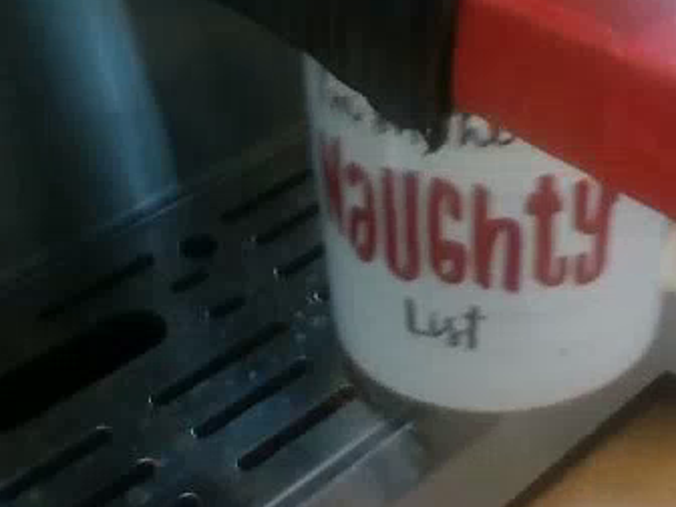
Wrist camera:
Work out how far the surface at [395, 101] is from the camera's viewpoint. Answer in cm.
Roughly 14.9 cm from the viewpoint.
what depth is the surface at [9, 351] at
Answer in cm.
It's roughly 30.0 cm from the lens.
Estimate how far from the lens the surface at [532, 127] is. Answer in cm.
Looks like 13.7 cm.
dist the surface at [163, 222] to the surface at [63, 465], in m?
Close to 0.092 m.
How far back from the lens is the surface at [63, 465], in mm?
The depth is 270 mm.
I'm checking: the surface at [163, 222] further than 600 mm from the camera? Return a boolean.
false
